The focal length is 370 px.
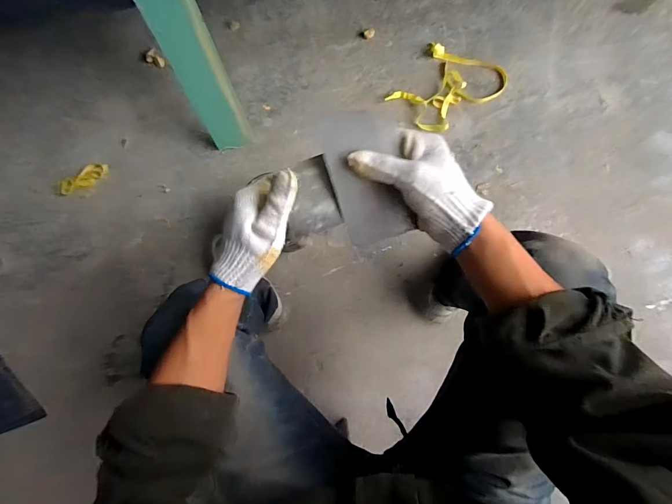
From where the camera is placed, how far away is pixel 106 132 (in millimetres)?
1124

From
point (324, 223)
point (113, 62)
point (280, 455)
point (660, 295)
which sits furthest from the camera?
point (113, 62)

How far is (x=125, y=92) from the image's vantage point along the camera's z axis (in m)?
1.094

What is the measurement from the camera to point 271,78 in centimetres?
100.5

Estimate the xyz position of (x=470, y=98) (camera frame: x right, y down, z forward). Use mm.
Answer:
(346, -395, 939)

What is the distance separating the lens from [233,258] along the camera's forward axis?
1.187ft

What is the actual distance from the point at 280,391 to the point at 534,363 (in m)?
0.315

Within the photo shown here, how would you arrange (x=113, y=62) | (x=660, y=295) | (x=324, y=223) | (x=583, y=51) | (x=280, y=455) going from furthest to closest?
(x=113, y=62)
(x=583, y=51)
(x=660, y=295)
(x=280, y=455)
(x=324, y=223)

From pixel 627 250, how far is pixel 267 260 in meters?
0.901

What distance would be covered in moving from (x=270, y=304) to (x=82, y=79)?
89.2cm

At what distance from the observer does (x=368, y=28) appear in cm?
97.7

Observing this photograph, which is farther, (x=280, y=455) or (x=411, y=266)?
(x=411, y=266)

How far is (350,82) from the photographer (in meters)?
0.955

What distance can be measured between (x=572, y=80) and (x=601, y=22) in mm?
170

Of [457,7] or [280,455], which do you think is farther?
[457,7]

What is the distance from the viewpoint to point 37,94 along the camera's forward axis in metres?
1.085

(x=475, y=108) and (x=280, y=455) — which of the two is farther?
(x=475, y=108)

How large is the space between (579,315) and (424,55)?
876mm

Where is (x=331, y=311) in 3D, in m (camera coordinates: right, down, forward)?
(-0.011, 0.149, 0.906)

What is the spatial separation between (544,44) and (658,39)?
289mm

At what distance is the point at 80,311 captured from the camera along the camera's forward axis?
0.987m

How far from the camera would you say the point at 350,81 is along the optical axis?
953 millimetres

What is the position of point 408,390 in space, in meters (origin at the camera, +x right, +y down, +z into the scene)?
(0.169, 0.321, 0.850)
